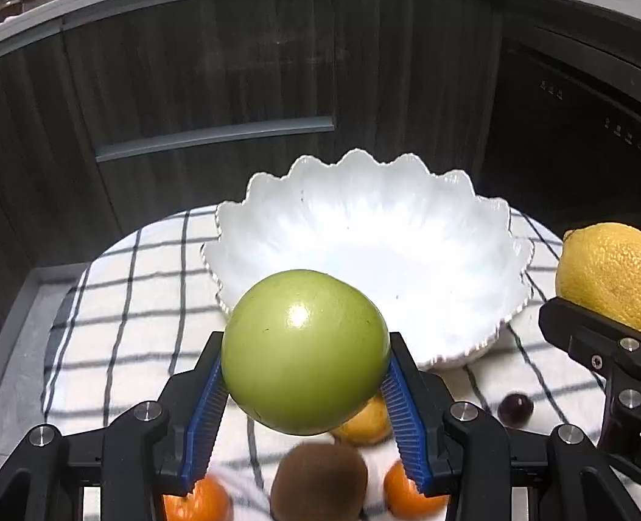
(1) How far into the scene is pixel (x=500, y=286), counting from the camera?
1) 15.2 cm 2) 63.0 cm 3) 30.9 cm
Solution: 3)
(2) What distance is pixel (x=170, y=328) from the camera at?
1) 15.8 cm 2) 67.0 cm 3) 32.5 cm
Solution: 3)
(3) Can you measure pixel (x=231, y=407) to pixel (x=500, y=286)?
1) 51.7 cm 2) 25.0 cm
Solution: 2)
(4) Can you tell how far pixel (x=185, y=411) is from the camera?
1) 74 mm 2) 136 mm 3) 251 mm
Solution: 1)
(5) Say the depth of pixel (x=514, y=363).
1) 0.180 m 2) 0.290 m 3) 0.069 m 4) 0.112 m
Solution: 2)
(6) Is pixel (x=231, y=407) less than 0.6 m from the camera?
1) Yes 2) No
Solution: 1)
